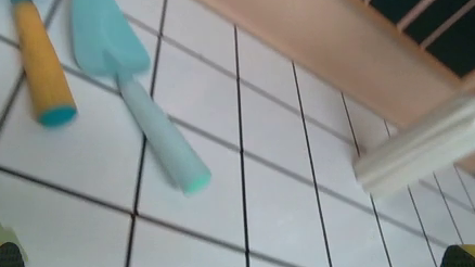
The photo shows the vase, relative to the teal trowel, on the right.
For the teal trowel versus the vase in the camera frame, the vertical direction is up.
